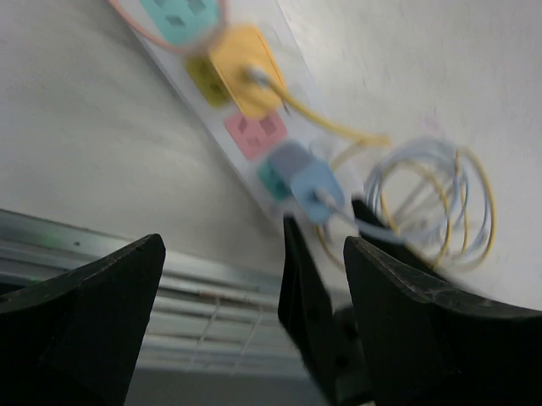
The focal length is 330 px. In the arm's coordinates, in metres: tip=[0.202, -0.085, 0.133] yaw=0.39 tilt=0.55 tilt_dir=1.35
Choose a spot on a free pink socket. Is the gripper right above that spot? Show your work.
Free pink socket: at (255, 135)
Going straight down, the gripper lands at: (205, 163)
Error right in the picture ≈ 0.031 m
Error up in the picture ≈ 0.026 m
Picture right, in the arm's axes = (cos(yaw), sin(yaw)) = (cos(0.39), sin(0.39)) = (0.925, 0.380)
Picture up, in the arm's axes = (-sin(yaw), cos(yaw)) = (-0.380, 0.925)
Move = error right * picture right + error up * picture up = 0.031 * (0.925, 0.380) + 0.026 * (-0.380, 0.925) = (0.019, 0.036) m
Goal = tip + move = (0.202, -0.085) + (0.019, 0.036) = (0.221, -0.049) m
Distance to move = sqrt(0.019^2 + 0.036^2) = 0.041 m
Lined up (within 0.02 m)? 0.041 >= 0.02, so no
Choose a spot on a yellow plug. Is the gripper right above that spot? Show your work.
Yellow plug: at (243, 48)
Going straight down, the gripper lands at: (205, 163)
Error right in the picture ≈ 0.011 m
Error up in the picture ≈ 0.080 m
Picture right, in the arm's axes = (cos(yaw), sin(yaw)) = (cos(0.39), sin(0.39)) = (0.925, 0.380)
Picture up, in the arm's axes = (-sin(yaw), cos(yaw)) = (-0.380, 0.925)
Move = error right * picture right + error up * picture up = 0.011 * (0.925, 0.380) + 0.080 * (-0.380, 0.925) = (-0.020, 0.078) m
Goal = tip + move = (0.202, -0.085) + (-0.020, 0.078) = (0.182, -0.007) m
Distance to move = sqrt((-0.020)^2 + 0.078^2) = 0.081 m
Lined up (within 0.02 m)? 0.081 >= 0.02, so no
